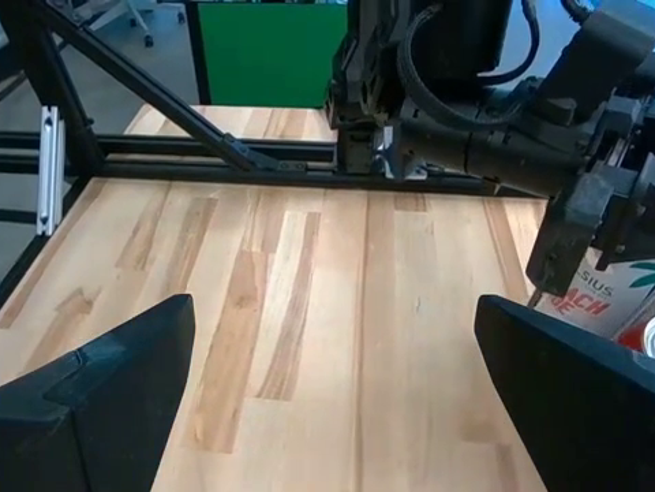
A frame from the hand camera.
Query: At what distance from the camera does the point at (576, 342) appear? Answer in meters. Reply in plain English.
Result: Around 0.08 m.
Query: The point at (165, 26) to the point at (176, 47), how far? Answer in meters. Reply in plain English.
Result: That's roughly 0.37 m.
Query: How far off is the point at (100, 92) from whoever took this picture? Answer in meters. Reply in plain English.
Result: Estimated at 2.37 m.
